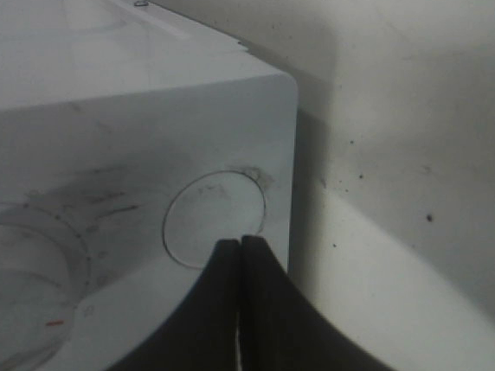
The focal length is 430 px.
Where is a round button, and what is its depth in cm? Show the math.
Position in the image: (221, 206)
Endpoints: (164, 245), (258, 186)
Span in pixels = √((258 - 164)² + (245 - 186)²) = 111 px
True span ≈ 3.6 cm
Distance = focal length × true span / span in pixels = 430 × 3.6 / 111 = 13.9 cm
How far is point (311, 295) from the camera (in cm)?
18.3
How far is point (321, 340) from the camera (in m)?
0.07
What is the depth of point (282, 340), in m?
0.07
